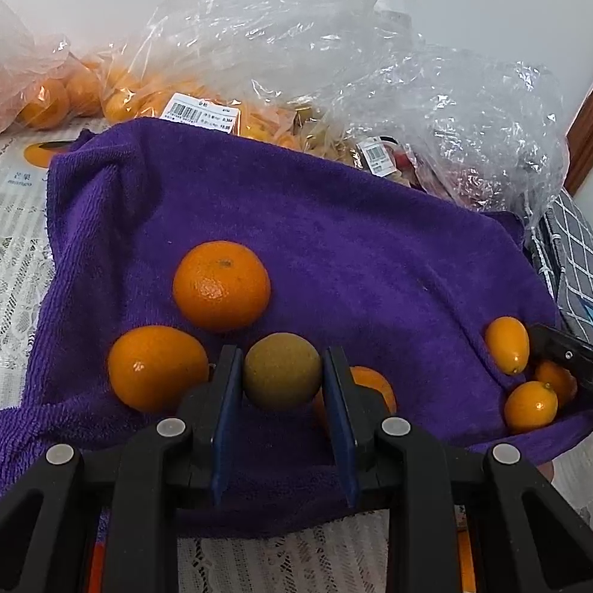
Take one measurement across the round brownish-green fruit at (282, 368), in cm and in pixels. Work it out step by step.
Real size ≈ 2.4 cm
Edges: (281, 410), (284, 332)
Size in the image = √((284 − 281)² + (410 − 332)²) = 78 px
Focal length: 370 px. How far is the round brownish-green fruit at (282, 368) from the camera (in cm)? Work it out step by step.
Distance from the camera = focal length × real size / size in the image = 370 × 2.4 / 78 = 11.4 cm
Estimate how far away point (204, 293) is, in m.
0.15
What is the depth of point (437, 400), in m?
0.18
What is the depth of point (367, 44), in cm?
31.8
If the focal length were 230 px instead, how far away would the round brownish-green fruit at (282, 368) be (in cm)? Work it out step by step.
Distance from the camera = focal length × real size / size in the image = 230 × 2.4 / 78 = 7.1 cm
